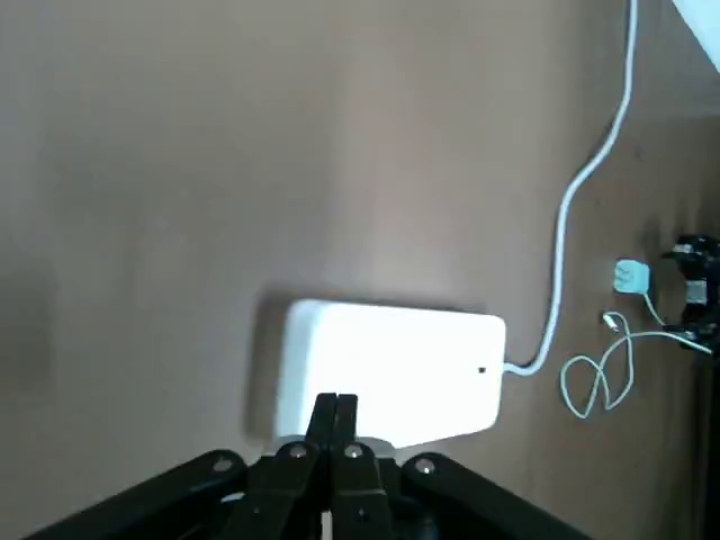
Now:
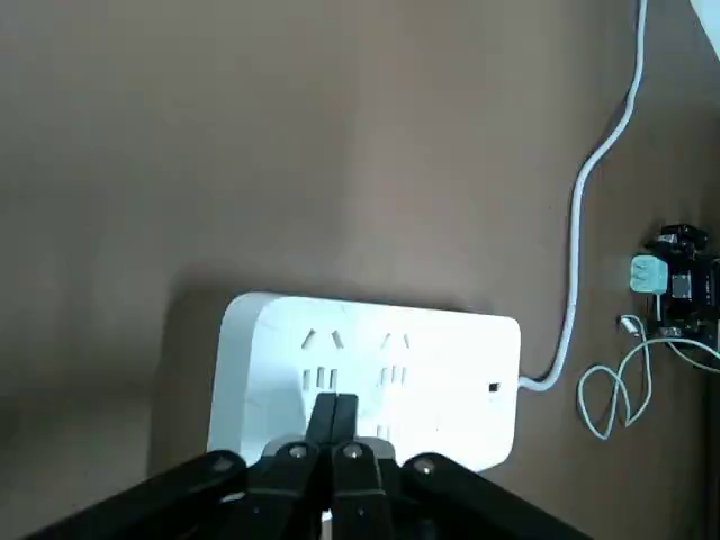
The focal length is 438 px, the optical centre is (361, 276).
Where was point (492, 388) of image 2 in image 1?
[481, 370]
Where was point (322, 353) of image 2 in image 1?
[353, 343]
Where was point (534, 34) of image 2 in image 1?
[527, 77]
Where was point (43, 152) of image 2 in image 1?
[181, 213]
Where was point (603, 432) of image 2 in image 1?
[583, 412]
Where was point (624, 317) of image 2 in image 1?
[607, 314]
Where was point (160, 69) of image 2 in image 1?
[247, 150]
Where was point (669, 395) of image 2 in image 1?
[653, 383]
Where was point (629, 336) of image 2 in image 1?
[610, 331]
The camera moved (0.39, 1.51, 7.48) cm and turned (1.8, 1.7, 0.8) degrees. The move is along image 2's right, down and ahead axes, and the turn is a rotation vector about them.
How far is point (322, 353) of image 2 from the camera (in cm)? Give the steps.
Same point in image 1: (353, 343)
Lens distortion: small
With the camera's turn undone = (353, 343) rotated by (-1.8, -1.7, -0.8) degrees = (341, 357)
Shift in x = 341 - 322 = 19 px
Pixels from centre = 341 - 361 = -20 px
Depth = (focal length * move right - pixels from centre * move ahead) / shift = (438 * 0.39 - (-20) * 7.48) / 19 = (170.82 - (-149.6)) / 19 = 320.42 / 19 = 16.9 cm
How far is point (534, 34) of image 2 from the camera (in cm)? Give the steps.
Same point in image 1: (527, 77)
Lens distortion: small
With the camera's turn undone = (527, 77) rotated by (-1.8, -1.7, -0.8) degrees = (508, 93)
Shift in y = 93 - 34 = 59 px
Pixels from centre = 93 - 276 = -183 px
Depth = (focal length * move down - pixels from centre * move ahead) / shift = (438 * 1.51 - (-183) * 7.48) / 59 = (661.38 - (-1368.84)) / 59 = 2030.22 / 59 = 34.4 cm
